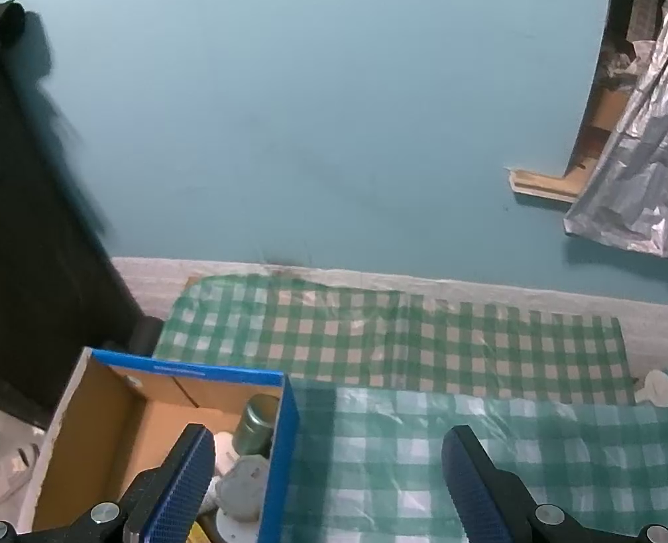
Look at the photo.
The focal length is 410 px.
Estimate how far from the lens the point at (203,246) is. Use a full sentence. From where the picture was taken, the point at (203,246) is about 39.2 in away.
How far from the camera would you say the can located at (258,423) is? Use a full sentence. The camera depth at the can located at (258,423) is 14.2 in.
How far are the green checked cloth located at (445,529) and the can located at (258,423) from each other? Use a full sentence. The direct distance between the green checked cloth located at (445,529) and the can located at (258,423) works out to 8.8 in.
